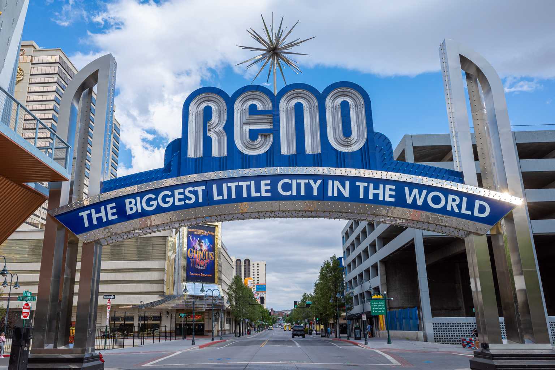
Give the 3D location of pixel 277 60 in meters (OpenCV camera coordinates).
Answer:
(-0.01, -5.00, 17.27)

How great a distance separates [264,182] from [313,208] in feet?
4.99

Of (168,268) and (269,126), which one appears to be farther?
(168,268)

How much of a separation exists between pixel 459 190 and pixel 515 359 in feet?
14.1

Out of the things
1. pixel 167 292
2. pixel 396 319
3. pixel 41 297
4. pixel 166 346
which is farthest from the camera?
pixel 167 292

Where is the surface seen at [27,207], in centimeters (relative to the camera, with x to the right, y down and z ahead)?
(-747, 66, 1288)

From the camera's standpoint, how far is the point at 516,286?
1103cm

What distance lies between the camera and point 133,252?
231 ft

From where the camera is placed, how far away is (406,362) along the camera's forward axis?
63.7 ft

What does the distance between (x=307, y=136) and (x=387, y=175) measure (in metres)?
2.66

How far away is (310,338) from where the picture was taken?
65.7m

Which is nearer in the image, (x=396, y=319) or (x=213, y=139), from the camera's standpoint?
(x=213, y=139)

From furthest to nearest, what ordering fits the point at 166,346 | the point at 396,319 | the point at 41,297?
the point at 396,319 > the point at 166,346 > the point at 41,297

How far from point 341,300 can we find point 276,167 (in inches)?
2147

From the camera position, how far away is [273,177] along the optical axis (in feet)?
39.4

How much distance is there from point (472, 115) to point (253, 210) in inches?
280

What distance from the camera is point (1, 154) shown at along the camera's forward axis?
34.6ft

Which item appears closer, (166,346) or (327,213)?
(327,213)

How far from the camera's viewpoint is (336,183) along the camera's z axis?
11.9m

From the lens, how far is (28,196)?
494 inches

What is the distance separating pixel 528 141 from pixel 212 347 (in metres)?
34.3

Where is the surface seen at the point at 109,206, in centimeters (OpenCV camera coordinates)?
(-463, 59, 1186)

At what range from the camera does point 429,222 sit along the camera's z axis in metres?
11.7
